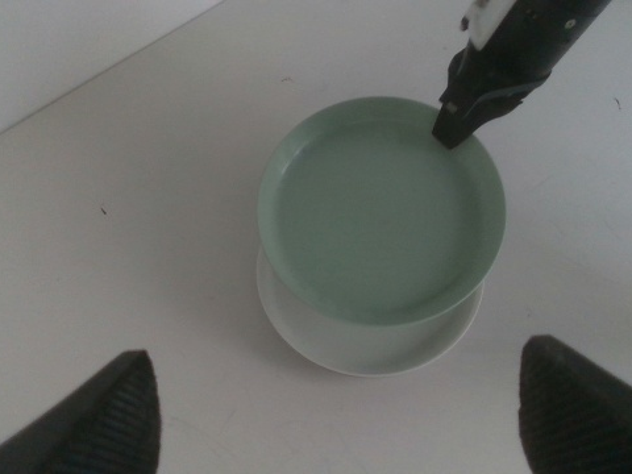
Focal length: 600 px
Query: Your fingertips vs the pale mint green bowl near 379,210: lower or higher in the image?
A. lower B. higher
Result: A
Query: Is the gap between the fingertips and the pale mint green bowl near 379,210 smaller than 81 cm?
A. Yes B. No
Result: A
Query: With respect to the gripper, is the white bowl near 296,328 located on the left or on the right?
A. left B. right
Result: A
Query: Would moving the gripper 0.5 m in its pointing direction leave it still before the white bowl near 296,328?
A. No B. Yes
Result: A
